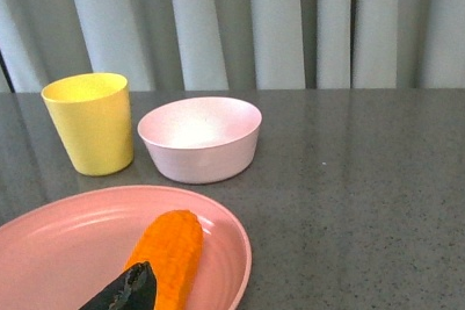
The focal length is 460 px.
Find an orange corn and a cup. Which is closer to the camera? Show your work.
Orange corn: at (169, 244), depth ≈ 30.3 cm
Cup: at (87, 105), depth ≈ 40.3 cm
Comparison: 30.3 < 40.3
Closer: orange corn
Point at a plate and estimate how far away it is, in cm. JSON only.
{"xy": [36, 269], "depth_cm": 32.9}
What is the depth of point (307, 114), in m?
0.578
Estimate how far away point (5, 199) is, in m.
0.425
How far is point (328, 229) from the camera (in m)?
0.375
